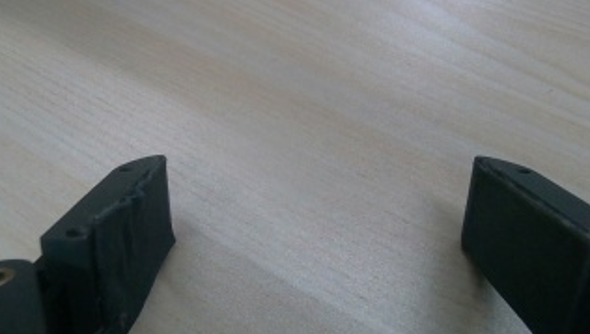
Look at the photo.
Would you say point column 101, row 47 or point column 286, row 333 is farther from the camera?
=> Point column 101, row 47 is the more distant one.
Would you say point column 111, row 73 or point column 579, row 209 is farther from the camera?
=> Point column 111, row 73 is the more distant one.
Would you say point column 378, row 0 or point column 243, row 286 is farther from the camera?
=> Point column 378, row 0 is the more distant one.
